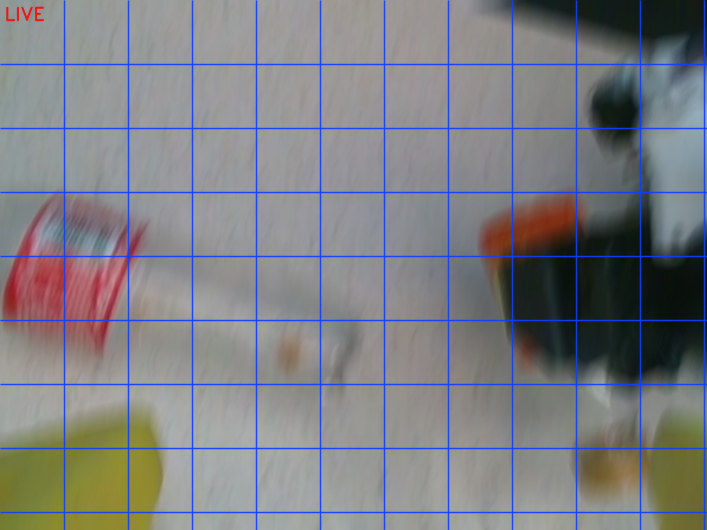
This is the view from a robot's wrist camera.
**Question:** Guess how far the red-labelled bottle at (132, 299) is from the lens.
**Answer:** 27.5 centimetres.

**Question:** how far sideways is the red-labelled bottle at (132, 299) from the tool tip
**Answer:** Left 12.4 centimetres.

